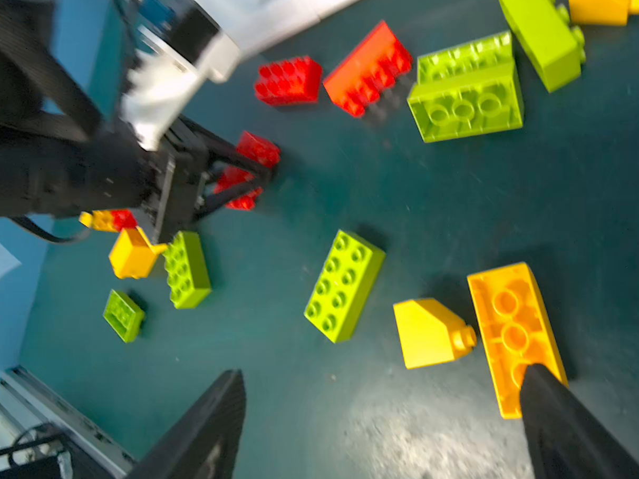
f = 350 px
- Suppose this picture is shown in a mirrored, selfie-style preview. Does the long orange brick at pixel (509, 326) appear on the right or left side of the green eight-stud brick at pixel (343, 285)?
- left
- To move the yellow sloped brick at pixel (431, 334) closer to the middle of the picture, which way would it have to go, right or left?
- left
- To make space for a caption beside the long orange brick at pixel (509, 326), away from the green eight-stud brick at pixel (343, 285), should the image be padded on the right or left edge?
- right
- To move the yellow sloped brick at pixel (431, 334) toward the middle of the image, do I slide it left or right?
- left
